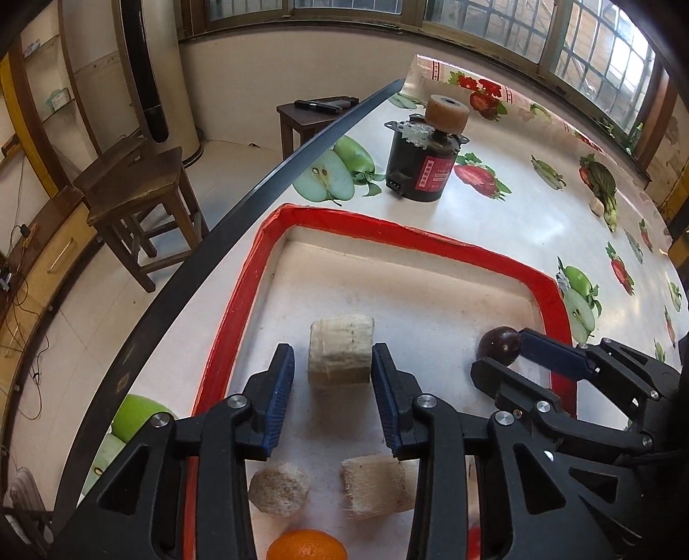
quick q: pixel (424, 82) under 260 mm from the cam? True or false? False.
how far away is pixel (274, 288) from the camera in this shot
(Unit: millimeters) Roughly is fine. 153 mm.
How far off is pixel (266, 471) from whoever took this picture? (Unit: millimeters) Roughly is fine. 83 mm.
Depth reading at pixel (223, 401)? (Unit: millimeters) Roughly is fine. 77 mm.
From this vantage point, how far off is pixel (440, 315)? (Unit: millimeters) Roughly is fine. 153 mm.
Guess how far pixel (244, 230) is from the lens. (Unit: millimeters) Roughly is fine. 169 mm.
